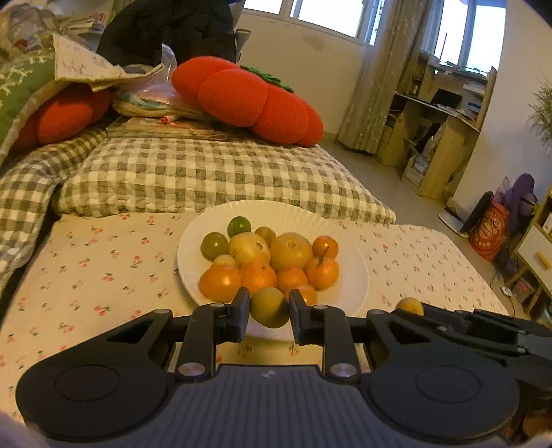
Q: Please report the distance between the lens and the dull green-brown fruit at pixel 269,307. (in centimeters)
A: I'd estimate 13.7 cm.
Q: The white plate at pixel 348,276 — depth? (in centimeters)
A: Approximately 28.0 cm.
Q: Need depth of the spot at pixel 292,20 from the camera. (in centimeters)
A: Close to 161.0 cm.
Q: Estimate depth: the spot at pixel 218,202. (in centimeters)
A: The camera is 37.3 cm from the spot at pixel 218,202.
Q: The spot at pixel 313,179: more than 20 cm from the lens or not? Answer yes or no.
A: Yes
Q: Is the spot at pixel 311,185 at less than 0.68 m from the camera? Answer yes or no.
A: Yes
